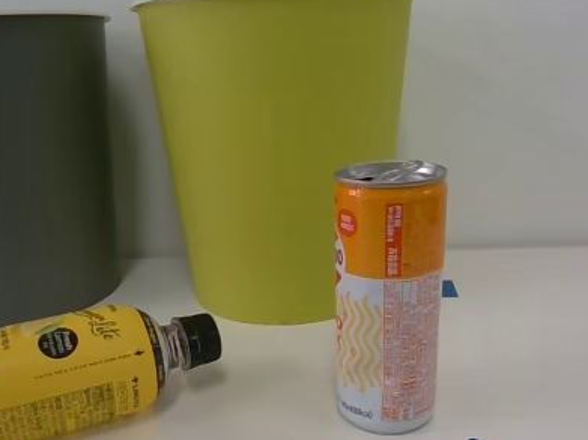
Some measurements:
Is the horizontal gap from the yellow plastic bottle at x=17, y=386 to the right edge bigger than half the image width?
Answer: yes
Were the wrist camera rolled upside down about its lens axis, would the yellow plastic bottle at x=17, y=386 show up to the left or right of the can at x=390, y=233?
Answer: right
